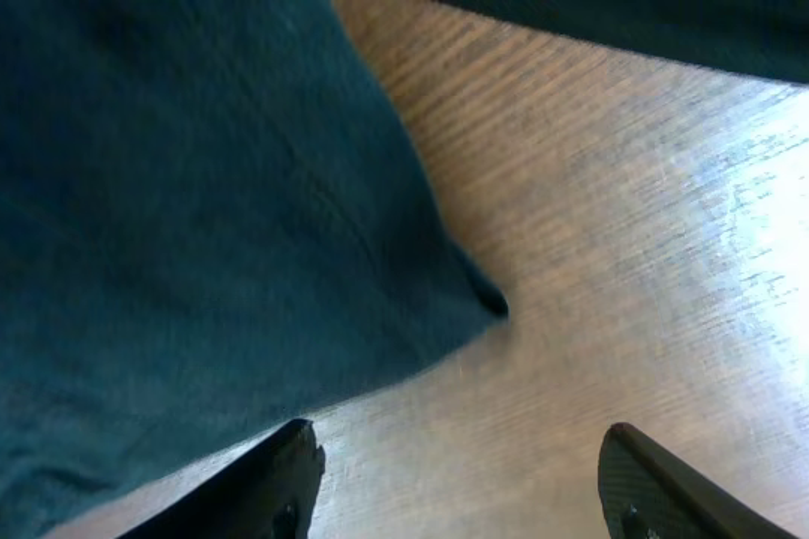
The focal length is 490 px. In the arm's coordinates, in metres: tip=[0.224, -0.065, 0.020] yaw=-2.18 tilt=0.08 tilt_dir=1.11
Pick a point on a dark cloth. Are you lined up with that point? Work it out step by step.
Dark cloth: at (231, 279)
Where the gripper would land: (468, 353)
Offset right in the picture: about -0.059 m
Offset up in the picture: about 0.018 m
Picture right, in the arm's axes = (cos(yaw), sin(yaw)) = (cos(-2.18), sin(-2.18)) = (-0.572, -0.820)
Picture up, in the arm's axes = (-sin(yaw), cos(yaw)) = (0.820, -0.572)
Move = offset right * picture right + offset up * picture up = -0.059 * (-0.572, -0.820) + 0.018 * (0.820, -0.572) = (0.049, 0.038) m
New position = tip + move = (0.224, -0.065) + (0.049, 0.038) = (0.273, -0.027) m
Length of the move = sqrt(0.049^2 + 0.038^2) = 0.062 m
Lined up (within 0.02 m)? 0.062 >= 0.02, so no
